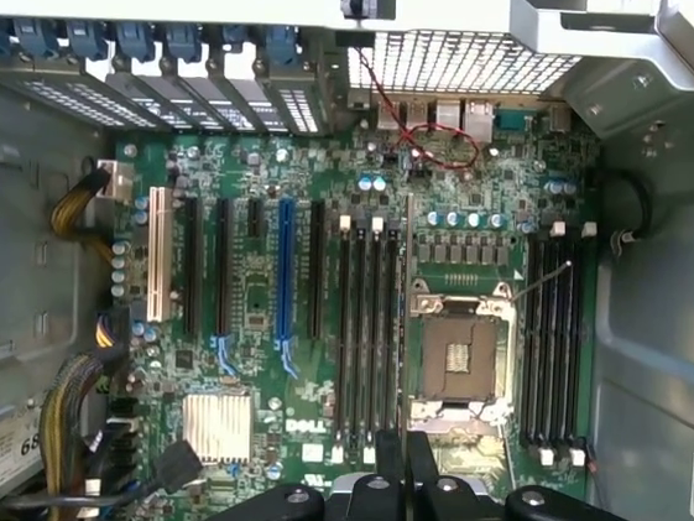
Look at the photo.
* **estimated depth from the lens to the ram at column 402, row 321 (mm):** 323
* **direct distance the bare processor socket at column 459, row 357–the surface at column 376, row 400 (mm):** 63
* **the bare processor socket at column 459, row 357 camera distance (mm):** 324
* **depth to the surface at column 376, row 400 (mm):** 325
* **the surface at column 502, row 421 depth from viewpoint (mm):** 322
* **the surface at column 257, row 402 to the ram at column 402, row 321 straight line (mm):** 112
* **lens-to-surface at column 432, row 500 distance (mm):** 94
